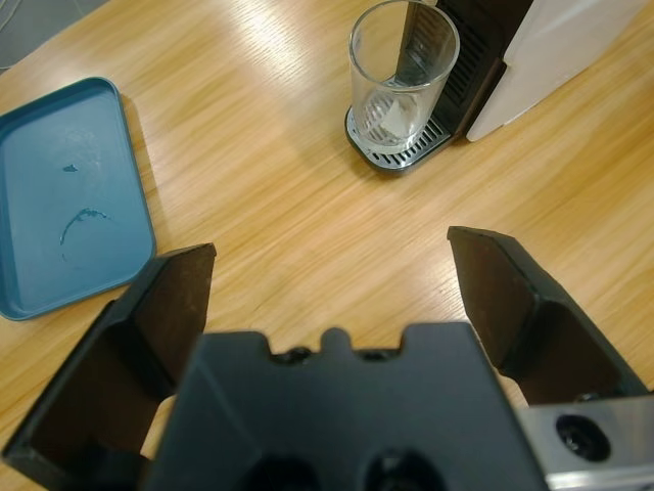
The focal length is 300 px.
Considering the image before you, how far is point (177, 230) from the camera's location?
298 millimetres

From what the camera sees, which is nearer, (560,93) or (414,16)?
(414,16)

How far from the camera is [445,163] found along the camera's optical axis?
0.977 feet

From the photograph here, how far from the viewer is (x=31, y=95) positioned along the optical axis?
0.338 meters

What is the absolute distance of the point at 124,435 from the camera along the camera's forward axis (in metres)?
0.072

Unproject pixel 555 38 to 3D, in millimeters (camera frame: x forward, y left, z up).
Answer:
(191, -143, 147)

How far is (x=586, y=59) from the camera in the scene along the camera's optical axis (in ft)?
0.899

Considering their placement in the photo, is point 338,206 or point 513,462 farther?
point 338,206

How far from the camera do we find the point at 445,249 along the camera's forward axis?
28.2 centimetres

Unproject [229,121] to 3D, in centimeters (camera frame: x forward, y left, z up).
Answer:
(31.9, 10.9, 15.1)

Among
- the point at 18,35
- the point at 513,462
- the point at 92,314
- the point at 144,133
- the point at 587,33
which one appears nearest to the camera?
the point at 513,462

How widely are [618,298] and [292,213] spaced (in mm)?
306

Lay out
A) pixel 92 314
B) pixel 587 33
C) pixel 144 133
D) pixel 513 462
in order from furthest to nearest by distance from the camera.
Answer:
pixel 144 133 > pixel 92 314 > pixel 587 33 > pixel 513 462

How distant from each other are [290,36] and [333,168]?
0.546 ft

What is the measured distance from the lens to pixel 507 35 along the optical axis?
0.575 ft

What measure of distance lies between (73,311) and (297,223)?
0.756ft

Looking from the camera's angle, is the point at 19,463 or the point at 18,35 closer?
the point at 19,463

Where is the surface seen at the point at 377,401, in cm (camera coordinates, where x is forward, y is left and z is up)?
(4.6, -0.7, -2.1)

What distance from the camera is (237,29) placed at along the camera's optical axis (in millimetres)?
340

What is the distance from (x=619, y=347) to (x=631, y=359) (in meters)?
0.014

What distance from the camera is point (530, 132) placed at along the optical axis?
0.299 metres

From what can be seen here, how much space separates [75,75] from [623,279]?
2.000ft

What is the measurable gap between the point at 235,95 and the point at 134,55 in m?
0.136
